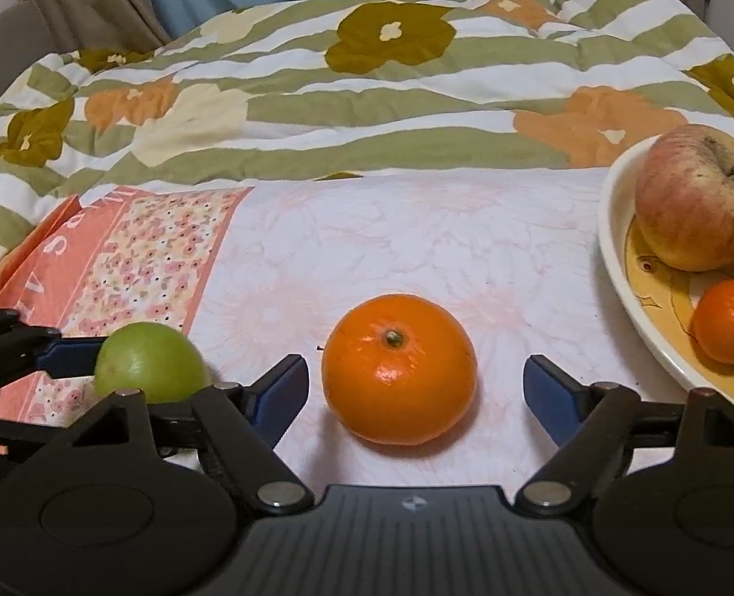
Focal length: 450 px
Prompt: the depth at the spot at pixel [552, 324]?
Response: 193 millimetres.

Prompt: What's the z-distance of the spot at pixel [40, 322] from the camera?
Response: 254 millimetres.

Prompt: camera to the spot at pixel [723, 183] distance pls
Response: 140 millimetres.

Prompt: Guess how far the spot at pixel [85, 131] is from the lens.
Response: 775 millimetres.

